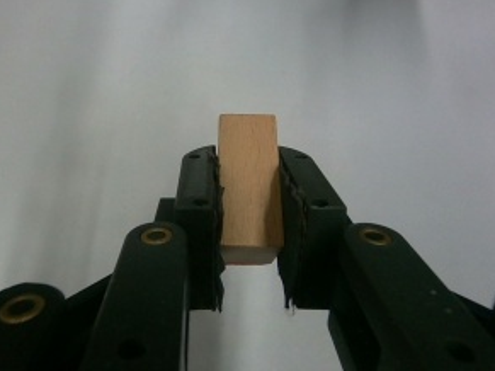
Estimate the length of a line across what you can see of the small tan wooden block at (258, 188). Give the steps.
Actual size ≈ 1.3 cm
Endpoints: (225, 190), (279, 188)
Size in the image = sqrt((279 - 225)^2 + (190 - 188)^2) = 54 px
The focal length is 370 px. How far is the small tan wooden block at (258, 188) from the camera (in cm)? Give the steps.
Depth = focal length * actual size / size in the image = 370 * 1.3 / 54 = 8.9 cm
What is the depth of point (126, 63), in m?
0.195
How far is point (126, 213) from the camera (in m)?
0.165
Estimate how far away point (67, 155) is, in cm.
17.6
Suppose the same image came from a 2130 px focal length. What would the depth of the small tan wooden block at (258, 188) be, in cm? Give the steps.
Depth = focal length * actual size / size in the image = 2130 * 1.3 / 54 = 51.3 cm
